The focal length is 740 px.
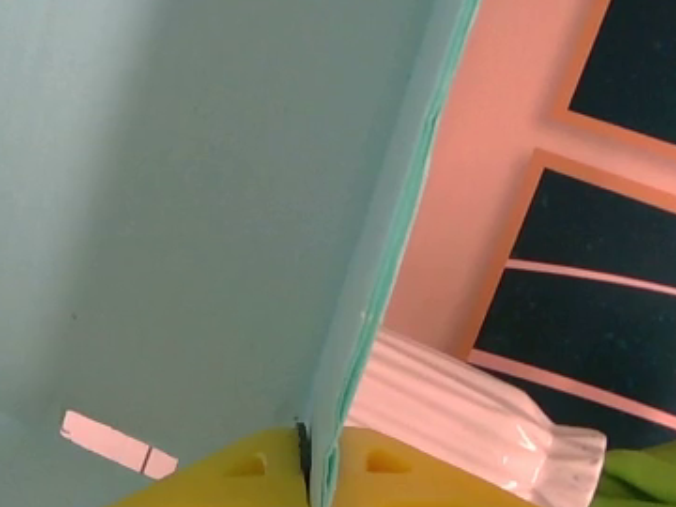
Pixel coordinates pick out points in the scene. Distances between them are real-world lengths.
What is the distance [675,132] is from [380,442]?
48.7cm

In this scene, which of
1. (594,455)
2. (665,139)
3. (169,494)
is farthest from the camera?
(665,139)

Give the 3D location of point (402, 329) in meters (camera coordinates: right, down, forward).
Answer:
(0.047, 0.055, 0.555)

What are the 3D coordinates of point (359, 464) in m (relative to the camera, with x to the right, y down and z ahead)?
(0.002, 0.023, 0.082)

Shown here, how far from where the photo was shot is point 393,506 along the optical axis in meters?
0.072

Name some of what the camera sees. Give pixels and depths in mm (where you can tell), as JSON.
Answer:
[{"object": "upright box wall", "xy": [128, 79]}, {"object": "vase", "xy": [487, 425], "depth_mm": 330}]

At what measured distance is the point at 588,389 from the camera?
1.732ft

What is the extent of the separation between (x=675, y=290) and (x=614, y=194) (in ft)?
0.245

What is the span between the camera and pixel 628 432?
523mm

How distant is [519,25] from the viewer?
523mm

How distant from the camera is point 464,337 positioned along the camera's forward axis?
1.790ft

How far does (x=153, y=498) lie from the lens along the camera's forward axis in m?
0.073

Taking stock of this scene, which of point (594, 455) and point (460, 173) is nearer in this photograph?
point (594, 455)

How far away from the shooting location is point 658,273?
1.686 feet

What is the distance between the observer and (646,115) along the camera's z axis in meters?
0.510

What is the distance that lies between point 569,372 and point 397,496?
0.486 meters

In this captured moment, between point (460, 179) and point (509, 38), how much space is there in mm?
106

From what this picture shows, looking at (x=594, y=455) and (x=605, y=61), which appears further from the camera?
(x=605, y=61)
